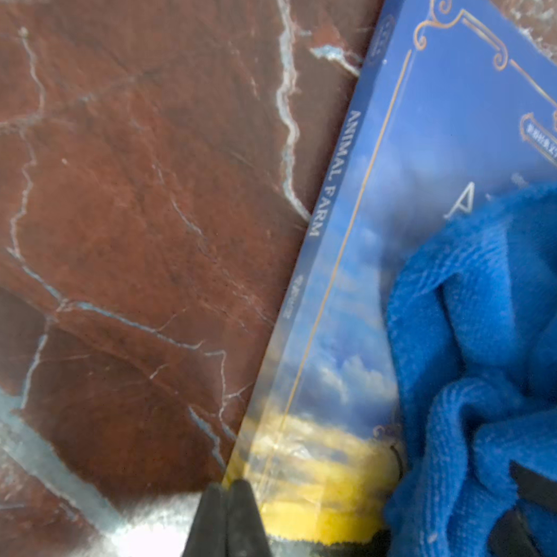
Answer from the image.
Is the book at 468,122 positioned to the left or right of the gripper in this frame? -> right
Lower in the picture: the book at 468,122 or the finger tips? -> the finger tips
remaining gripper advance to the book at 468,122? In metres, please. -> 0.058
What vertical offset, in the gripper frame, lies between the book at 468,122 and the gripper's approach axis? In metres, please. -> up by 0.084
